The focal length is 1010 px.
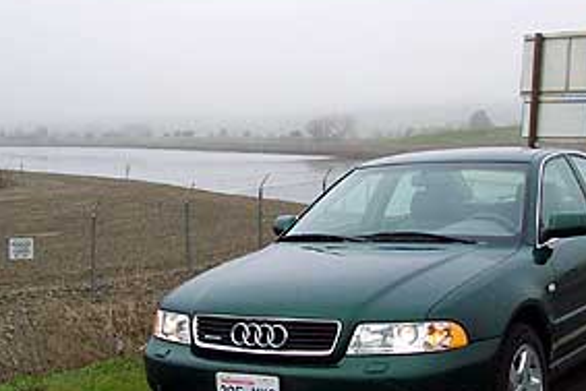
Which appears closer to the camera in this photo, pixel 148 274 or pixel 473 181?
pixel 473 181

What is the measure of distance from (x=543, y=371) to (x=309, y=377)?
4.80 feet

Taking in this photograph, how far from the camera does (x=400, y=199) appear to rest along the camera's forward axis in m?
6.14

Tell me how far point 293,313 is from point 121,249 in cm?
1815

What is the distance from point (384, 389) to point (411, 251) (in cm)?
117

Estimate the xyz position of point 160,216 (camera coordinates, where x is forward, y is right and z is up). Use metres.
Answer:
(30.75, -4.03, -0.64)

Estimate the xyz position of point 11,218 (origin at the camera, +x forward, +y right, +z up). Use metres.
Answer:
(31.84, -8.86, -0.73)

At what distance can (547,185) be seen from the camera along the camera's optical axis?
6.08 metres

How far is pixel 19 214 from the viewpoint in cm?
3337

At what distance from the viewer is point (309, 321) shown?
4552 mm

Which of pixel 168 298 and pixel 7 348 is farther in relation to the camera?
pixel 7 348

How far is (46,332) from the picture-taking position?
27.1 feet

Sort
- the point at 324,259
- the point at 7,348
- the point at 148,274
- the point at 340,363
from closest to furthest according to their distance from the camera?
the point at 340,363 → the point at 324,259 → the point at 7,348 → the point at 148,274

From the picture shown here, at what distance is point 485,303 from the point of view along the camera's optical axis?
4.75 meters

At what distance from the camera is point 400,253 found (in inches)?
210

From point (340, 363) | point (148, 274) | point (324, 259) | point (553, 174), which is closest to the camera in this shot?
point (340, 363)

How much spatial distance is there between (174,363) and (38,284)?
1226 centimetres

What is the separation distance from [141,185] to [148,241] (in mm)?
28838

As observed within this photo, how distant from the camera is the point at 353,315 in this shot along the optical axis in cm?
453

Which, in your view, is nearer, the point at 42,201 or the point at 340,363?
the point at 340,363

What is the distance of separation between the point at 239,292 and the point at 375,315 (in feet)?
2.49

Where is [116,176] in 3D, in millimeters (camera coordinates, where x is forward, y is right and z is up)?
(64266, -11183, 1166)

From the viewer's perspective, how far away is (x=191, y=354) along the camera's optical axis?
4864 mm
